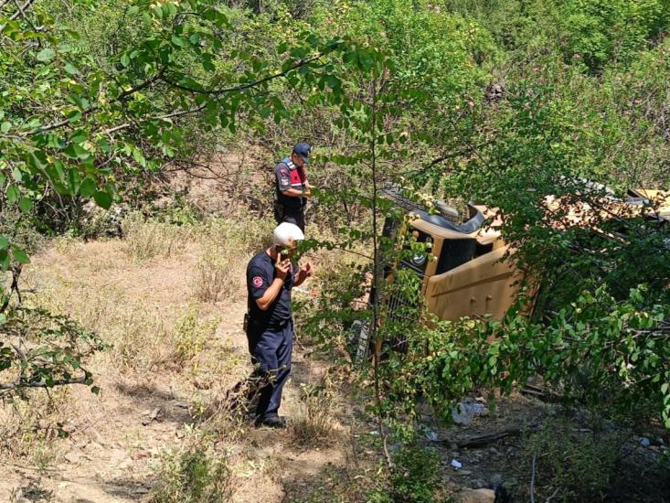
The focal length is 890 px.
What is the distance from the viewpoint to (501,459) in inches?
260

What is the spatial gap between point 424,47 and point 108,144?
9.05m

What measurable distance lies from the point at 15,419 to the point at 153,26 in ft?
9.54

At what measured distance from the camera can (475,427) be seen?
23.4 ft

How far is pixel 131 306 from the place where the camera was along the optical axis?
8737 mm

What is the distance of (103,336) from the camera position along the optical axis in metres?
7.90

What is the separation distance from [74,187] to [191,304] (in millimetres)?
6167

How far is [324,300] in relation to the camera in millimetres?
5334

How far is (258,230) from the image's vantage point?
11361 mm

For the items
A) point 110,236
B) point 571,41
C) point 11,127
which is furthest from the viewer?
point 571,41

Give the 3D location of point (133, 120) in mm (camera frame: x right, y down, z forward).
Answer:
(-852, -558, 3898)

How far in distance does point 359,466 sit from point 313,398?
920mm

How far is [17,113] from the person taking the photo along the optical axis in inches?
308

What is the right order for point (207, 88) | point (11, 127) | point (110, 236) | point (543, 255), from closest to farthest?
point (11, 127) → point (207, 88) → point (543, 255) → point (110, 236)

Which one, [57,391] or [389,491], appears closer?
[389,491]

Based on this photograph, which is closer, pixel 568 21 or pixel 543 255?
pixel 543 255

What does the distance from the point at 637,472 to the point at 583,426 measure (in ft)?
2.96

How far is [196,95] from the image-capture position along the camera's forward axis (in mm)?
4021

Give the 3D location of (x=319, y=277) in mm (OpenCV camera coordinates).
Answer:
(-147, 257, 8758)

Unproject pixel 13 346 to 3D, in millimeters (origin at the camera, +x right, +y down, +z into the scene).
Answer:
(-1562, 464, 4471)

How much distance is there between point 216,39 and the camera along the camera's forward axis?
3.91 meters

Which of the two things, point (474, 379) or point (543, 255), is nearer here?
point (474, 379)

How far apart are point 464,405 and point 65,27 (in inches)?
186
